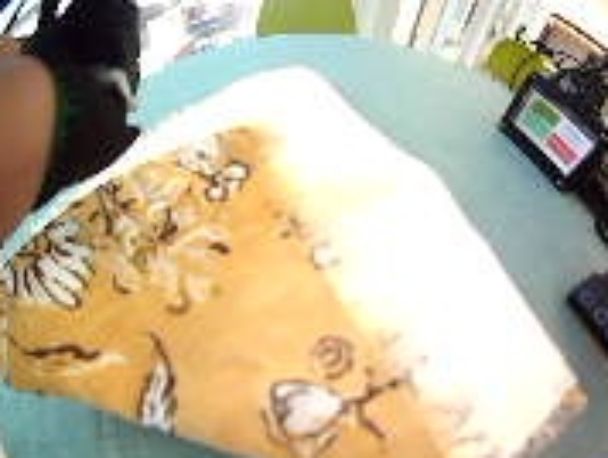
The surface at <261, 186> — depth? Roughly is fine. 15 cm
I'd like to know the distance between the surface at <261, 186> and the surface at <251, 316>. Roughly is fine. 7 cm
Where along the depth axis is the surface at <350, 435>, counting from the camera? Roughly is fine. 8 cm
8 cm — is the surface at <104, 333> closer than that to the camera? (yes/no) No
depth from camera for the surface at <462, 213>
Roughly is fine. 20 cm
